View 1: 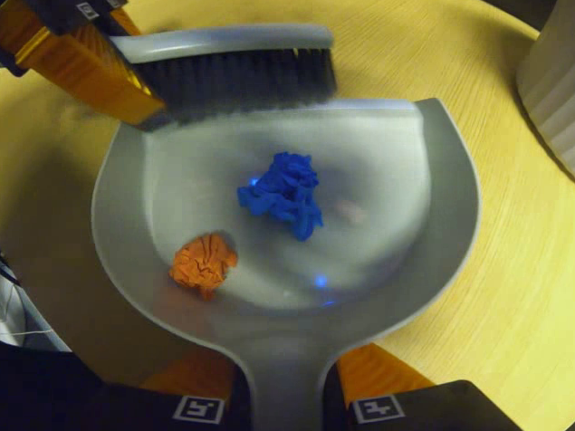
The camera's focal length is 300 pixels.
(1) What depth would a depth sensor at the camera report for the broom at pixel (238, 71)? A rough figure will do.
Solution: 5 in
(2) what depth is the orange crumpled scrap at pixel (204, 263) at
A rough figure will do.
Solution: 6 in
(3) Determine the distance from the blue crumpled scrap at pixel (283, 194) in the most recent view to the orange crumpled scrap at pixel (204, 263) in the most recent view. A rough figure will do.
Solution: 2 in
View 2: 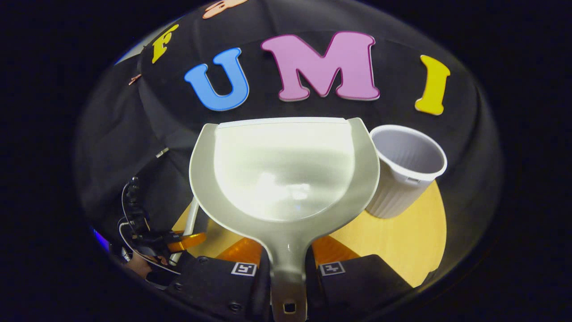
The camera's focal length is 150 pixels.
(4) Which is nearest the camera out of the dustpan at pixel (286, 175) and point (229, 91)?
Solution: the dustpan at pixel (286, 175)
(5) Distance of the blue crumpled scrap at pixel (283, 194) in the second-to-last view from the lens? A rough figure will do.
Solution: 6 in
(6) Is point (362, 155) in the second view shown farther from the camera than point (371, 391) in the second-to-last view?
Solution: yes
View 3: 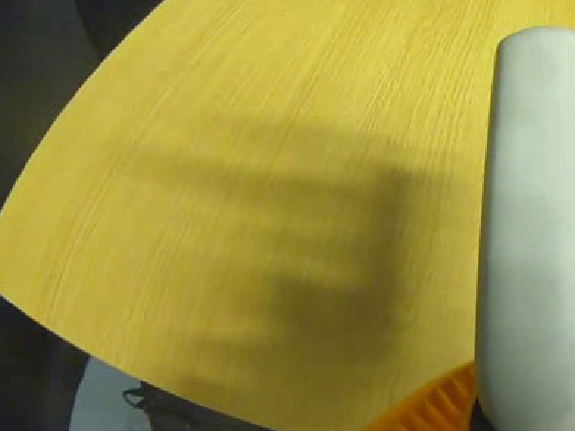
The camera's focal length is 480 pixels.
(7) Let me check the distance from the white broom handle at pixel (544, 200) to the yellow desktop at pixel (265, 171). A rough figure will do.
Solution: 9 in
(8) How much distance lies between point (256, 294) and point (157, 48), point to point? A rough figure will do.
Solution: 10 in
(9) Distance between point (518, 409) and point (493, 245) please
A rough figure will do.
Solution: 2 in
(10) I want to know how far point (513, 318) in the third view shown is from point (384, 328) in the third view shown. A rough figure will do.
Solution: 6 in
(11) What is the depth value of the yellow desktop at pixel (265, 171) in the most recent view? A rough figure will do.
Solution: 12 in
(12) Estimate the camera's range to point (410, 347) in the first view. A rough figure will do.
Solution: 6 in
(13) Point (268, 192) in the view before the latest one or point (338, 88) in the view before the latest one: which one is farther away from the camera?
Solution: point (338, 88) in the view before the latest one
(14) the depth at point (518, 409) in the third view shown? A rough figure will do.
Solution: 4 in
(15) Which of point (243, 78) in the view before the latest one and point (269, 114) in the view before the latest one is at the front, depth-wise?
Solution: point (243, 78) in the view before the latest one
